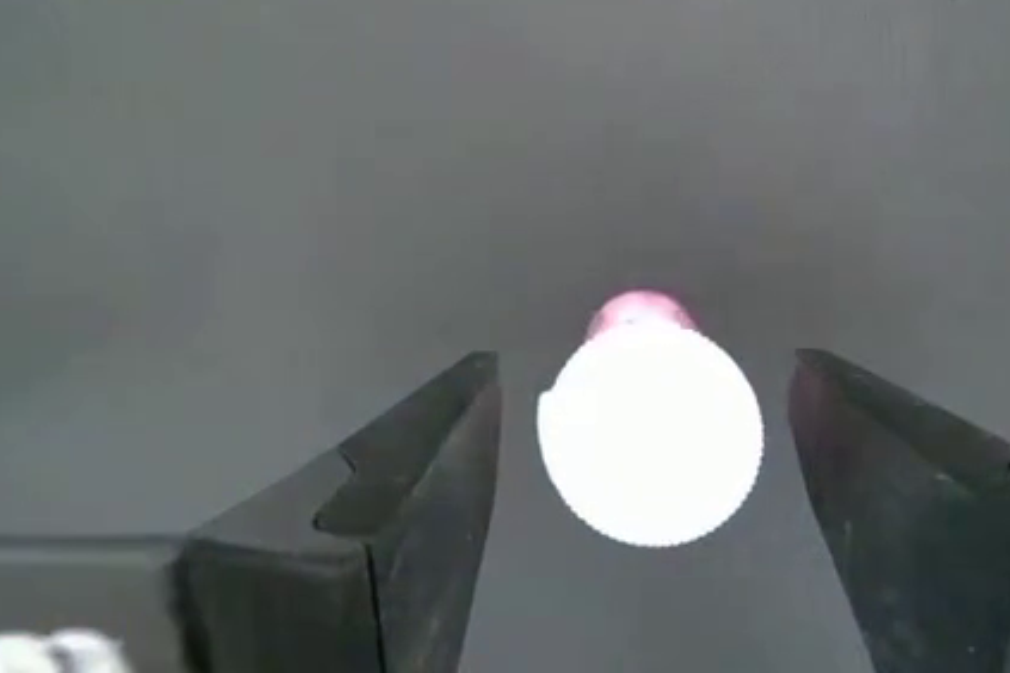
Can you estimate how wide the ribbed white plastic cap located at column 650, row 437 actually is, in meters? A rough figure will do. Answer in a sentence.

The ribbed white plastic cap located at column 650, row 437 is approximately 0.03 meters in width.

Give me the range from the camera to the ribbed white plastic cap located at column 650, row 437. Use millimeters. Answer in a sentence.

Along the camera's viewing axis, the ribbed white plastic cap located at column 650, row 437 is 94 millimeters out.

